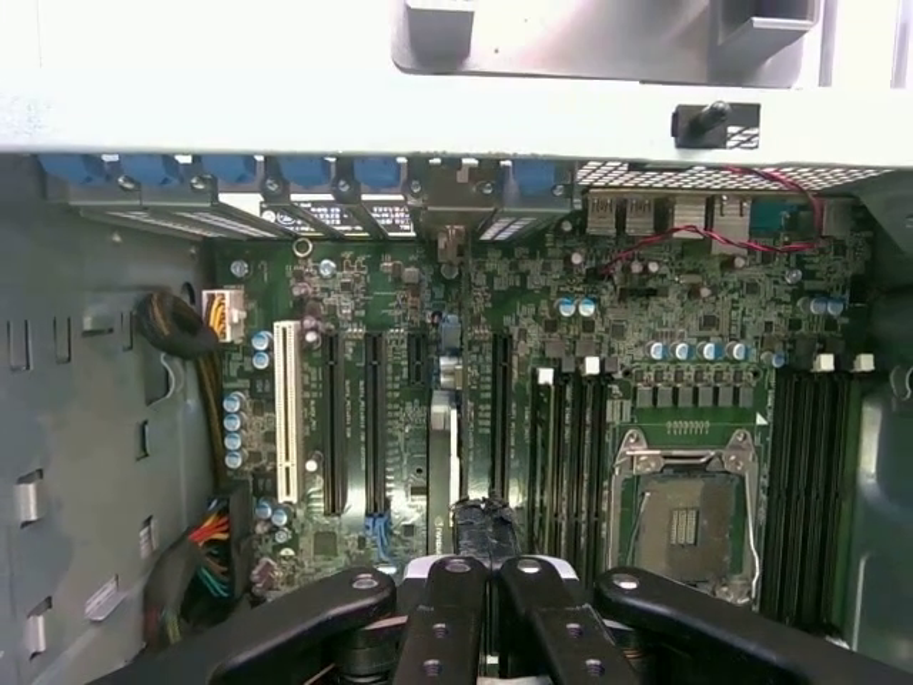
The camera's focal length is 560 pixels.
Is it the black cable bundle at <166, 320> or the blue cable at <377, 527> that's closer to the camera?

The black cable bundle

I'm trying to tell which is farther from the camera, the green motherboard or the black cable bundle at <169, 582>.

The green motherboard

